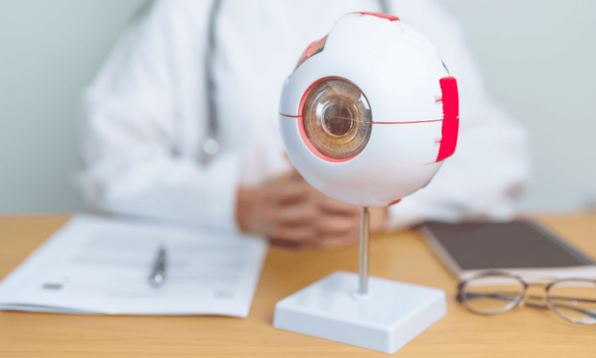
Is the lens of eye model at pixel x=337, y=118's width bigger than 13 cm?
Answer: nope
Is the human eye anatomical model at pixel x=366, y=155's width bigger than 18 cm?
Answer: nope
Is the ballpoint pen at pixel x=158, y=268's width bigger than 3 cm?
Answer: nope
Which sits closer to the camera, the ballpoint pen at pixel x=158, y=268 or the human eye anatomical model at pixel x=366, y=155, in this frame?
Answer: the human eye anatomical model
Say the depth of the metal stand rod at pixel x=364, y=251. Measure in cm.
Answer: Close to 64.9 cm.
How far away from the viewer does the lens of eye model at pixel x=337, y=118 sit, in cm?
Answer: 58.8 cm, roughly.
